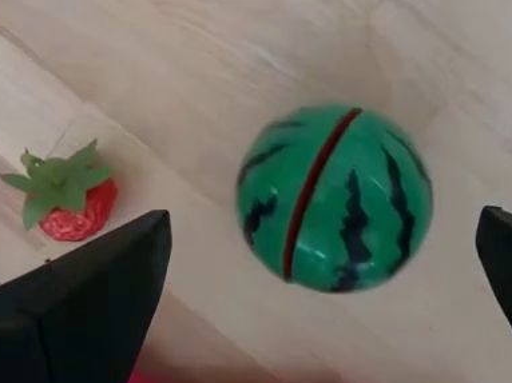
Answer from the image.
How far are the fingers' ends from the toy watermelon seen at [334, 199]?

13 millimeters from the fingertips.

